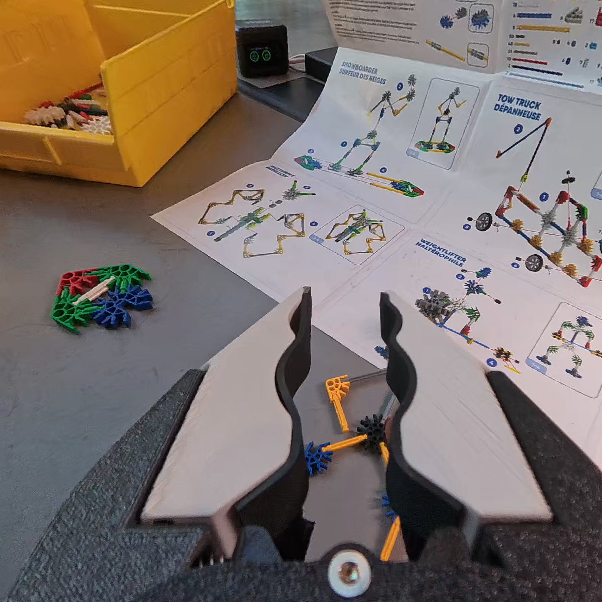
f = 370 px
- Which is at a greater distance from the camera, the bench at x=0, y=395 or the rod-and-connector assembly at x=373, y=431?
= bench
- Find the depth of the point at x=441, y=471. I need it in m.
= 0.064
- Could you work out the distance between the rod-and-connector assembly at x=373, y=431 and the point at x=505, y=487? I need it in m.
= 0.142
